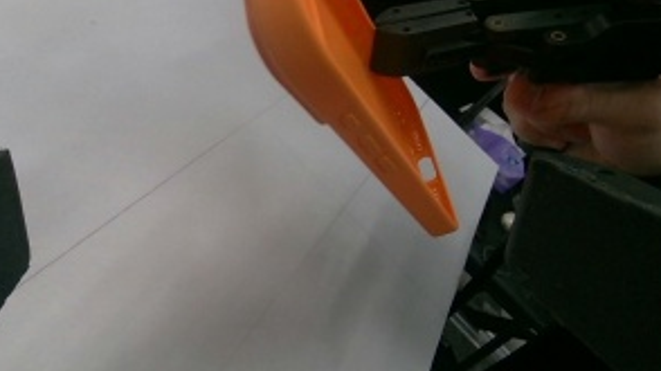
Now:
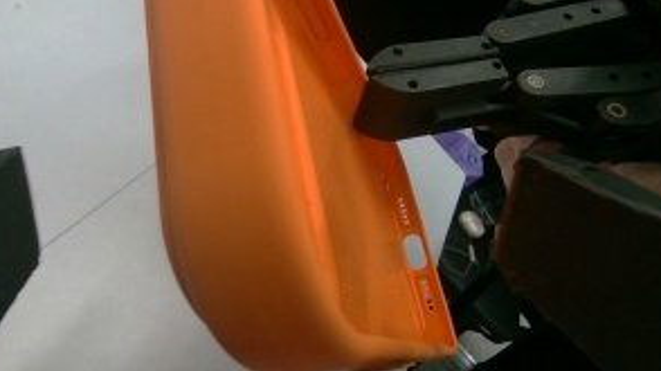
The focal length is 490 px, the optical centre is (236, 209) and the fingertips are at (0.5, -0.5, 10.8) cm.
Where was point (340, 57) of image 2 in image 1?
[353, 12]
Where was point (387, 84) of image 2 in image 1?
[388, 30]
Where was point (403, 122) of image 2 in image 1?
[404, 60]
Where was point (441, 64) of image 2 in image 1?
[428, 15]
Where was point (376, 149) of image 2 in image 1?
[390, 87]
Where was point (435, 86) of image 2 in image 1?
[422, 30]
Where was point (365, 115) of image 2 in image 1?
[376, 57]
